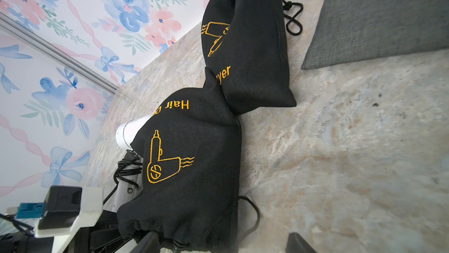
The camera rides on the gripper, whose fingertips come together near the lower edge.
side shift to align with the flat grey pouch seen at 399,25 (metres; positive means right): 0.199
side shift to align with the black pouch seen at 189,163 (metres; positive means right): -0.049
Cam-frame TCP up/down to face the flat grey pouch seen at 399,25: up
approach-axis distance from fingertips to the flat grey pouch seen at 399,25 (metres): 0.170
